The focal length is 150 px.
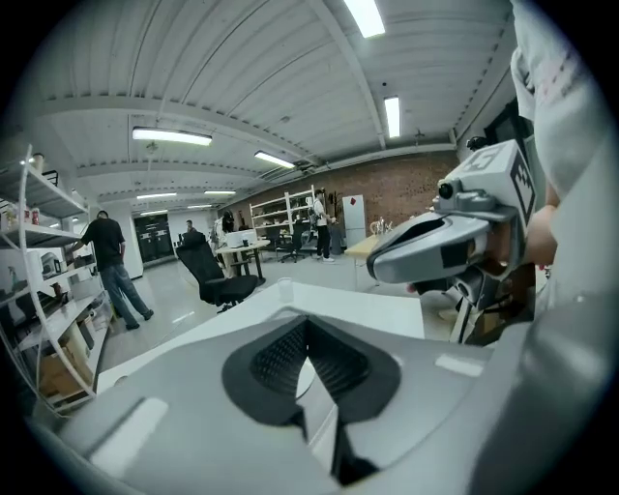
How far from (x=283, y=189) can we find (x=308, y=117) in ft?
9.702

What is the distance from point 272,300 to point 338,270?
7.452ft

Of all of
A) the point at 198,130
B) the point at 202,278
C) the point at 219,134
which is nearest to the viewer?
the point at 202,278

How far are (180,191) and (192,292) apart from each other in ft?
11.703

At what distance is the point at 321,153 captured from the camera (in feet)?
11.123

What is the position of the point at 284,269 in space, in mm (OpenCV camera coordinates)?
(-491, 481, 3047)

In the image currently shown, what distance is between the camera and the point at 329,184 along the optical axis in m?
3.959

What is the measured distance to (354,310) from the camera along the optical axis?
398mm

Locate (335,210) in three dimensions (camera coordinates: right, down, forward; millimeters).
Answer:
(709, -953, 3698)

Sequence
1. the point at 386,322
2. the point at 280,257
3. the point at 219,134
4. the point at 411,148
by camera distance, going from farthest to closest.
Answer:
the point at 280,257 → the point at 411,148 → the point at 219,134 → the point at 386,322

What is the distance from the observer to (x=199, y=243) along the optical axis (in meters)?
1.387

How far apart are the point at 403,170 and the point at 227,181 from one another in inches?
204.87

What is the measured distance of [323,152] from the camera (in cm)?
334.9

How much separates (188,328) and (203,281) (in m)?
0.785

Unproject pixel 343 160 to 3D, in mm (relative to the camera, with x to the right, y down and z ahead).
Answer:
(928, -2249, 3387)

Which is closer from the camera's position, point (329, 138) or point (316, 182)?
point (329, 138)

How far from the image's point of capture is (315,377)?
19.1 centimetres

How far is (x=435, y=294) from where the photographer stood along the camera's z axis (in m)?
1.362

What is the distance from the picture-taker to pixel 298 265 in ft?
10.542

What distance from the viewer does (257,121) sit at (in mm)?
1841

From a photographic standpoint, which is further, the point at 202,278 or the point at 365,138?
the point at 365,138

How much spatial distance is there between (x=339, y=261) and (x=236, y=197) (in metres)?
4.798

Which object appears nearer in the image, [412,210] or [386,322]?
[386,322]
